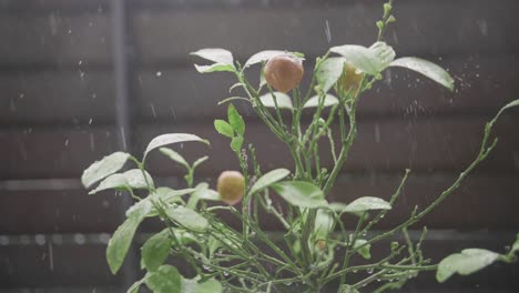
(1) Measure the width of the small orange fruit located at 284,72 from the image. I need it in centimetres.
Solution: 3.5 cm
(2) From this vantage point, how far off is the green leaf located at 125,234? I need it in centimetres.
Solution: 79.0 cm
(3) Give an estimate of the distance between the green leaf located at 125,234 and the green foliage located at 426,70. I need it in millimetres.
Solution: 303 mm
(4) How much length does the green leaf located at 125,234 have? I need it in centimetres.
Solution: 6.7 cm
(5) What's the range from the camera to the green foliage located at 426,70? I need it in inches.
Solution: 31.5 in
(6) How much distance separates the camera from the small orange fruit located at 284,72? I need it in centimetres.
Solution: 86.9 cm
